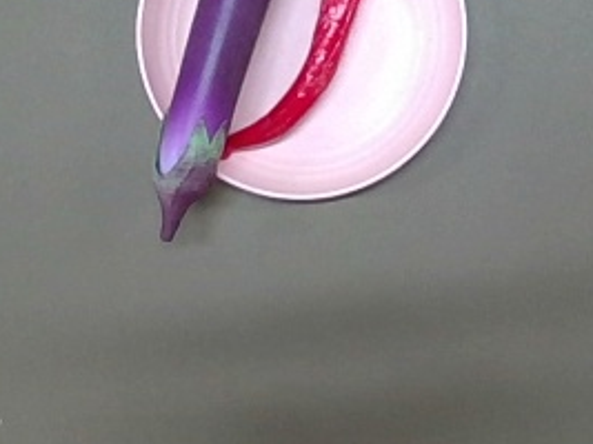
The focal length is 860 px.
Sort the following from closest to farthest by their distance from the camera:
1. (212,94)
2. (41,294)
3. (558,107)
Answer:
(212,94) < (558,107) < (41,294)

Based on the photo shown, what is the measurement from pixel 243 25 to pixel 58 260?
0.650 feet

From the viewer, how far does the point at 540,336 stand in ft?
1.77

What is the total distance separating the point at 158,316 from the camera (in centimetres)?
55.8

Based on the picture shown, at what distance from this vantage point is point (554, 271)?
534 mm

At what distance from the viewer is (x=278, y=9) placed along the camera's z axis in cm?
52.4

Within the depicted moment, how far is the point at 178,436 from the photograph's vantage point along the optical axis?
0.56 metres

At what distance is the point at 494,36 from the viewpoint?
52.3 centimetres

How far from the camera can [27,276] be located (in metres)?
0.56

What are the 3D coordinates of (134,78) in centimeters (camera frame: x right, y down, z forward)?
(-10.2, -9.1, 54.4)

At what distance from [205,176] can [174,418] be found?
0.17 m

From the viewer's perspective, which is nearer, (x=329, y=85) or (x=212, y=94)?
(x=212, y=94)

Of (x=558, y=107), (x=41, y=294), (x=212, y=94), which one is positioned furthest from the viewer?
(x=41, y=294)

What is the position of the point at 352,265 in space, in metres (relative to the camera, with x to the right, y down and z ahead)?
(0.035, 0.027, 0.544)

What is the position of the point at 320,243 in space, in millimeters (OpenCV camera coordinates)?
(16, 13, 545)

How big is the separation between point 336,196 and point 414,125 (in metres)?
0.06

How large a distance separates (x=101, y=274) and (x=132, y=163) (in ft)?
0.24

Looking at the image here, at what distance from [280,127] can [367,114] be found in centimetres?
5.4

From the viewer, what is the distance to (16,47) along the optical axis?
1.798 ft

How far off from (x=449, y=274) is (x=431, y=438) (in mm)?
106

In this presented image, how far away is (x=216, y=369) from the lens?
558 millimetres

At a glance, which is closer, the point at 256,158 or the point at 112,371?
the point at 256,158

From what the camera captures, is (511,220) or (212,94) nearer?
(212,94)
